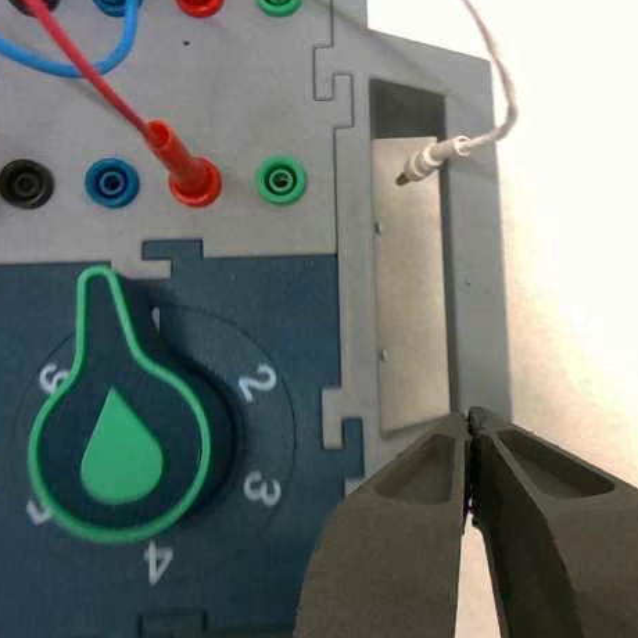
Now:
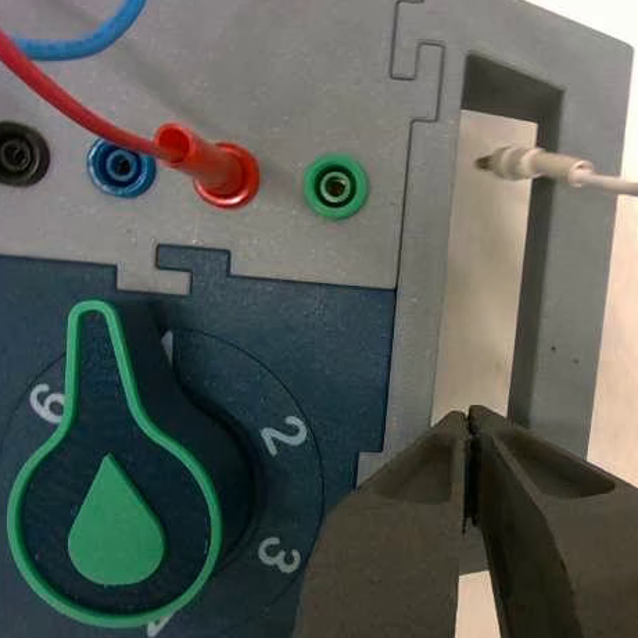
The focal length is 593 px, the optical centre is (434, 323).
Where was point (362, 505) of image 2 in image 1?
on the gripper
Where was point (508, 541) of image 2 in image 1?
on the gripper
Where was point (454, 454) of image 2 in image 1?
on the gripper
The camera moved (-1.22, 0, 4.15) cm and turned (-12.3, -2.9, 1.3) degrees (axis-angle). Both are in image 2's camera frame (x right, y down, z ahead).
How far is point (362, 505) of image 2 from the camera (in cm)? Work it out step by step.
In image 1: it moves with the camera, so can't triangulate
Estimated depth ≈ 8.5 cm
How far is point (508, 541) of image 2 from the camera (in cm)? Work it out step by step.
In image 1: it moves with the camera, so can't triangulate
Estimated depth ≈ 10.6 cm
